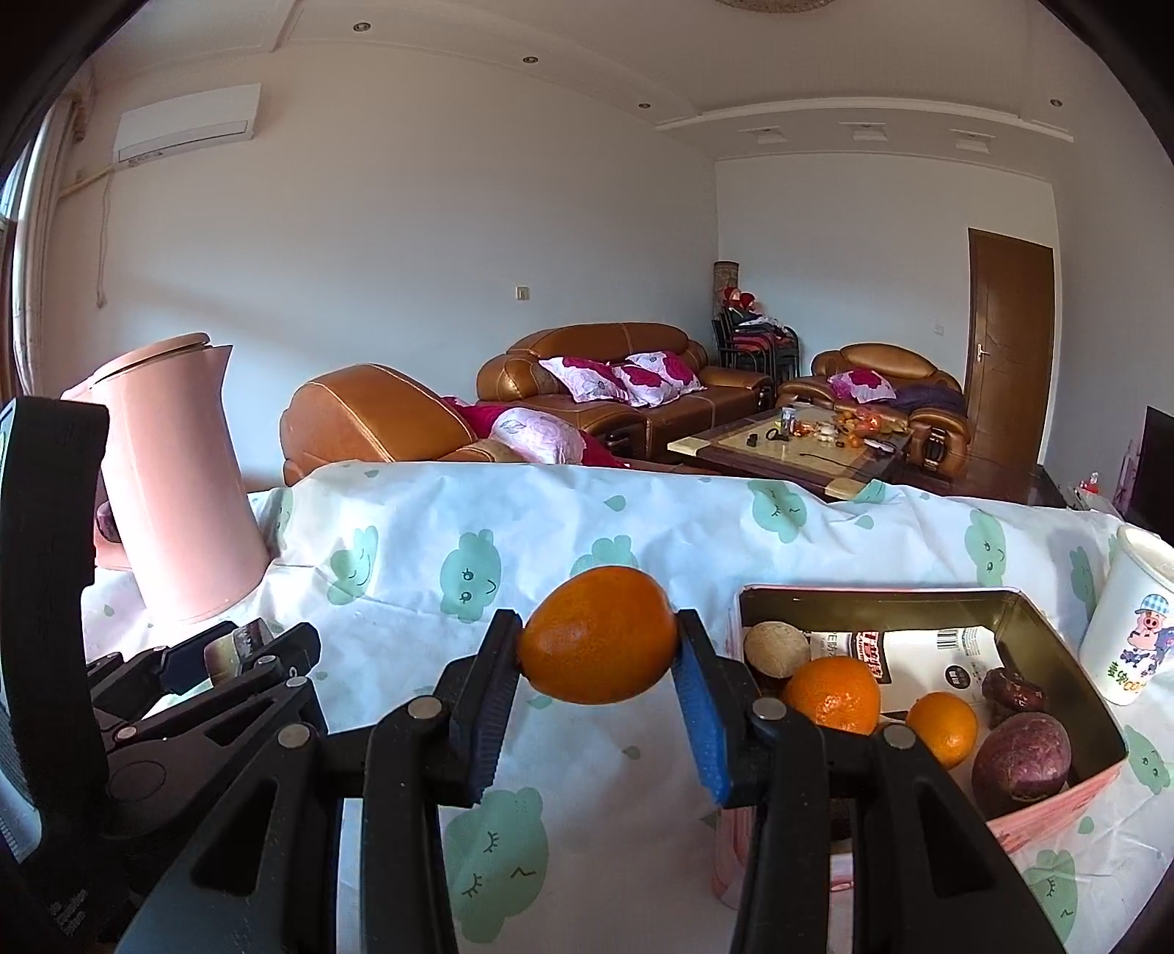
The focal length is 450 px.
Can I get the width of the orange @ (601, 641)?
The orange @ (601, 641): about 1.6in.
